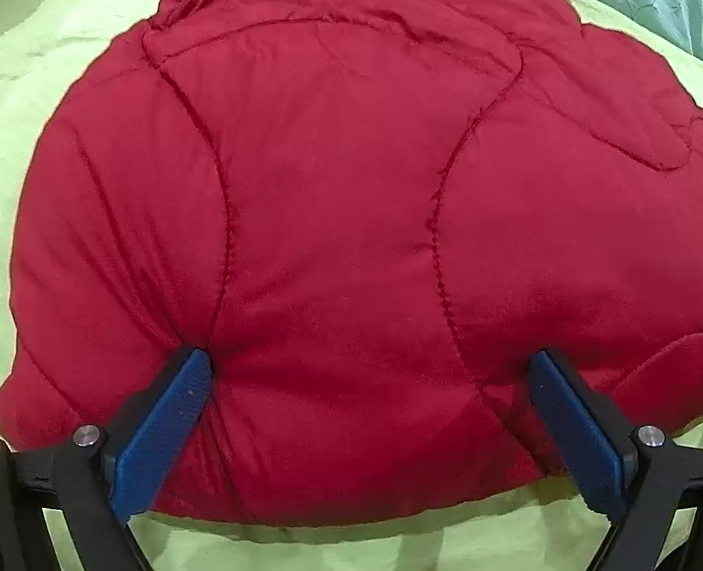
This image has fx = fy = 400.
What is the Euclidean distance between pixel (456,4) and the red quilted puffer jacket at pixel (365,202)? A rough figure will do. About 19 cm.
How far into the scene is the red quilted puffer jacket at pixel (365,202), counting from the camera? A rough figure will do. Somewhere near 10 cm.
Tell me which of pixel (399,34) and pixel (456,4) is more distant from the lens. Pixel (456,4) is the farther one.
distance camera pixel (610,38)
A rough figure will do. Its depth is about 21 cm.
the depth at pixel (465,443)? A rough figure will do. 11 cm or so.
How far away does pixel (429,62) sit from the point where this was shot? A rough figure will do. The camera is 13 cm from pixel (429,62).
